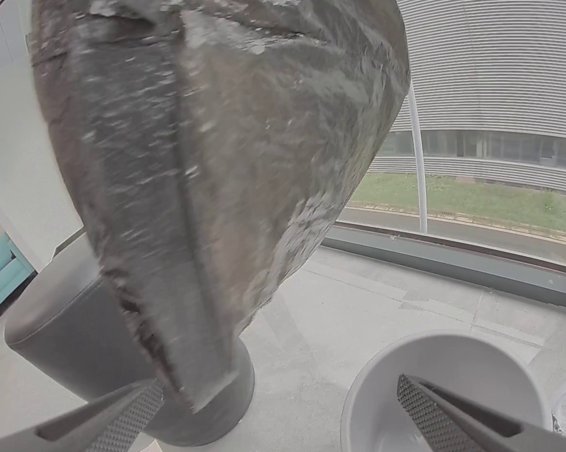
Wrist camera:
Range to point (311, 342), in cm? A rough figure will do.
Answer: 58 centimeters from the camera.
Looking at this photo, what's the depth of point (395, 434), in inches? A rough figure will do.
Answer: That's 13 inches.
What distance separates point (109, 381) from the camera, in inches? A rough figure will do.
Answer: It's about 10 inches away.
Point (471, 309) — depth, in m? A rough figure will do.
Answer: It's about 0.49 meters away.
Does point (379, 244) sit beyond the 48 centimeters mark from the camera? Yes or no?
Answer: yes
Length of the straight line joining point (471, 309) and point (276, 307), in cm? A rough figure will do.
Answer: Best guess: 53 centimeters.
